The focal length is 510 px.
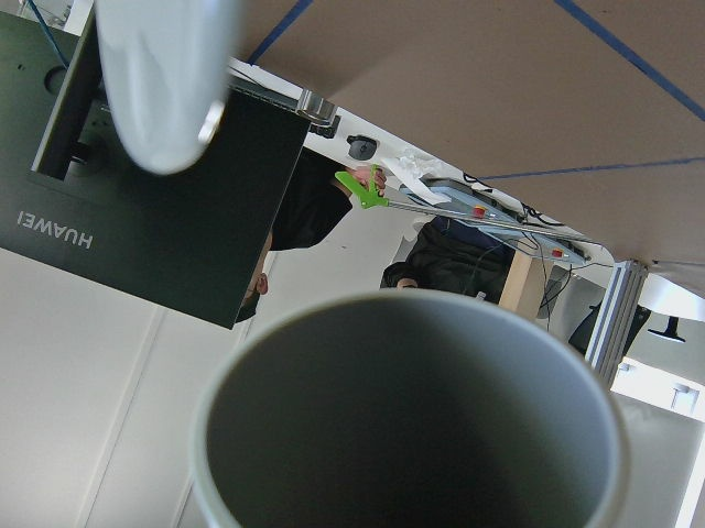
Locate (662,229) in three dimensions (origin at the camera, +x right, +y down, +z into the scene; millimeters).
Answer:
(466, -50, 768)

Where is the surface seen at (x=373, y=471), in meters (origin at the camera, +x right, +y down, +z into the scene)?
(0.006, 0.060, 0.147)

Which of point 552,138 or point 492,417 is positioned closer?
point 492,417

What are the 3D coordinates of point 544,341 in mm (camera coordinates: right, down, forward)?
(44, 18, 117)

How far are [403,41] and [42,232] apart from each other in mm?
539

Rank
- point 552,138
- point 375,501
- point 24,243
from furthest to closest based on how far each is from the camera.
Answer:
point 24,243, point 552,138, point 375,501

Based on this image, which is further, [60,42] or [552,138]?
[60,42]

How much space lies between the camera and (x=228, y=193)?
2.326ft

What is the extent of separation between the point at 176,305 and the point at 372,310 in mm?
613

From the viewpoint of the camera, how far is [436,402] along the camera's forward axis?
14.1 cm

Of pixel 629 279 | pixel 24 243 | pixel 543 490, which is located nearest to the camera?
pixel 543 490

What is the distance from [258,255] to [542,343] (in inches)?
24.21

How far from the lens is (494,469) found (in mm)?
139

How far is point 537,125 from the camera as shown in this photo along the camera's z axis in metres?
0.58

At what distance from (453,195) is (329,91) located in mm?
655

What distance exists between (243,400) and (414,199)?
134.5 centimetres

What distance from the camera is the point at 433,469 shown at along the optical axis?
0.15 m

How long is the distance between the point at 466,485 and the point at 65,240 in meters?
0.69

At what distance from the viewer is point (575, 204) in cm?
79.3

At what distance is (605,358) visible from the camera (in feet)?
3.15

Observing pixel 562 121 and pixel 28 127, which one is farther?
pixel 28 127

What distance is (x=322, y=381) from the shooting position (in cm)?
13.1

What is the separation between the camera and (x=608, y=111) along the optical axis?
1.608ft
